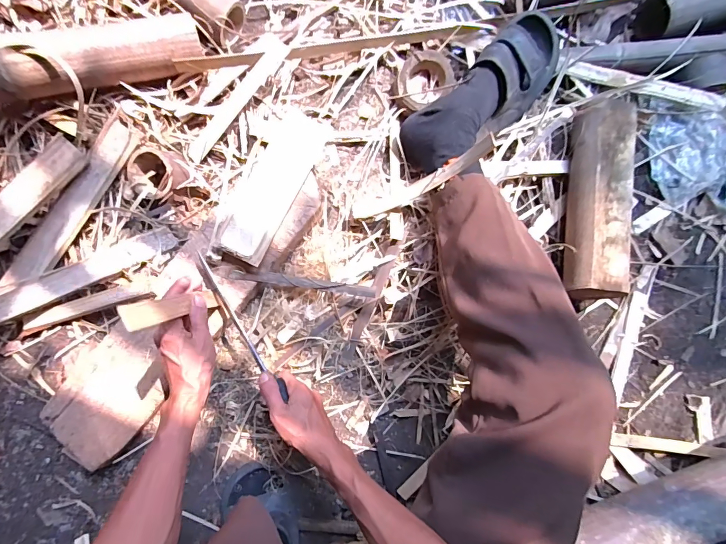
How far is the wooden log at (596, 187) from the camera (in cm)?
57.9
